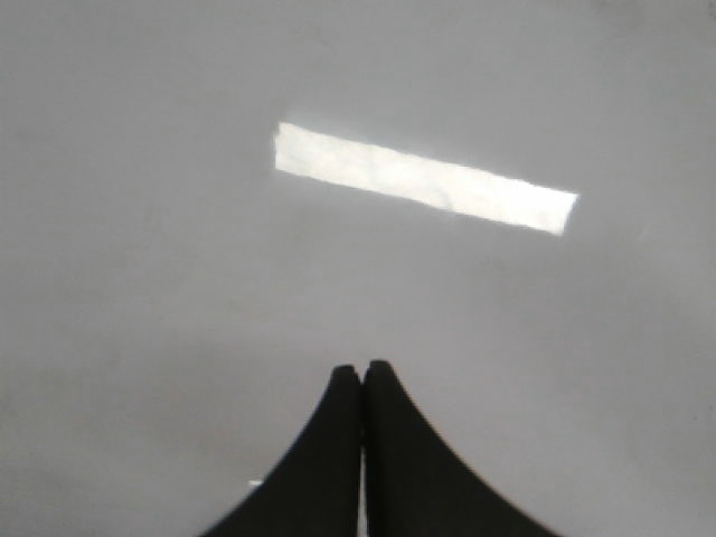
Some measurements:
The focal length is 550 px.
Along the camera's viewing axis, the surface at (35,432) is 19.7 cm out.
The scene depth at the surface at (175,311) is 19.9 cm.
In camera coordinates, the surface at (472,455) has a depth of 20.2 cm.
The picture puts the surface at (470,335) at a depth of 21.3 cm.
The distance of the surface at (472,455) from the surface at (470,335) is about 4.4 cm.
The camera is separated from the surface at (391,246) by 21.5 cm.
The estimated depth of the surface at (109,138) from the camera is 21.8 cm.
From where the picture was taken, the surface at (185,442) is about 19.6 cm away.
